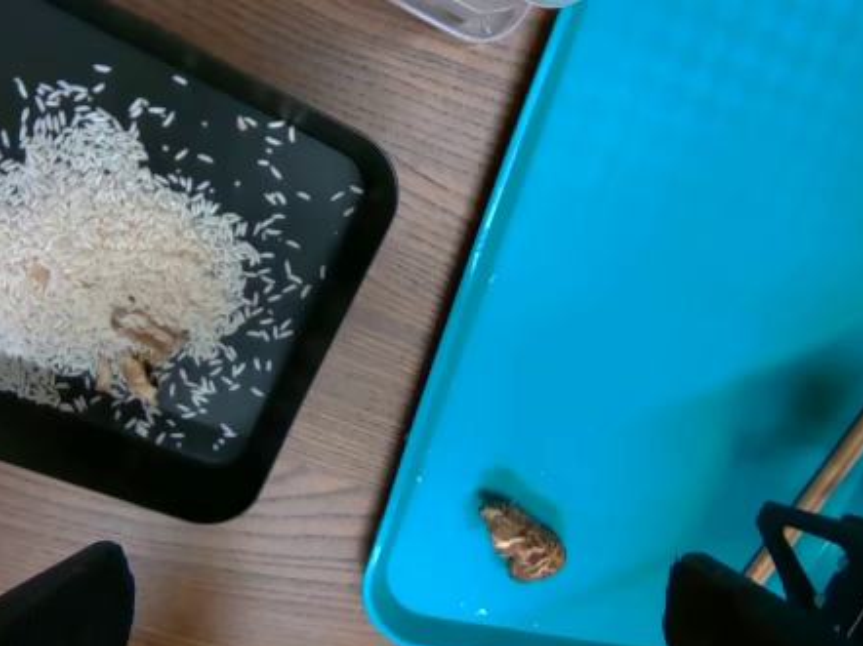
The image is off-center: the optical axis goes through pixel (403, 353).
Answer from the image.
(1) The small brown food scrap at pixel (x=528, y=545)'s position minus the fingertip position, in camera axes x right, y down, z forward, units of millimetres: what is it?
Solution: 67, 67, 236
